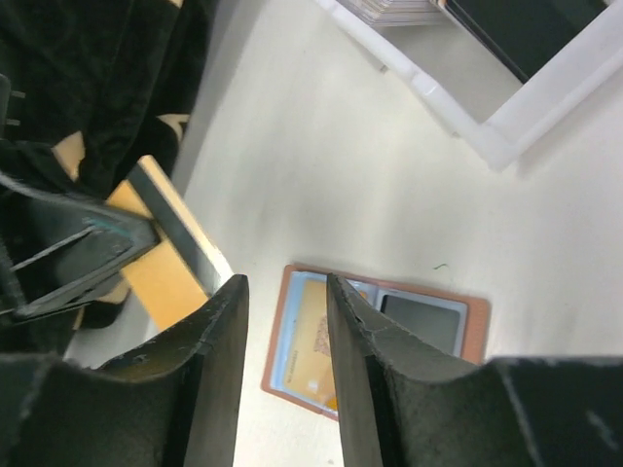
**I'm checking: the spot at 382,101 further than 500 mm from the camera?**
nope

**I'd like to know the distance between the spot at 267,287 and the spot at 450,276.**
roughly 156 mm

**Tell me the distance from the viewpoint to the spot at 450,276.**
It's roughly 281 mm from the lens.

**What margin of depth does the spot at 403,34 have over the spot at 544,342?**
96 mm behind.

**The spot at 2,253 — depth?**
I'd say 205 mm.

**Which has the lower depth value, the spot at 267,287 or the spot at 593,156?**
Closer: the spot at 593,156

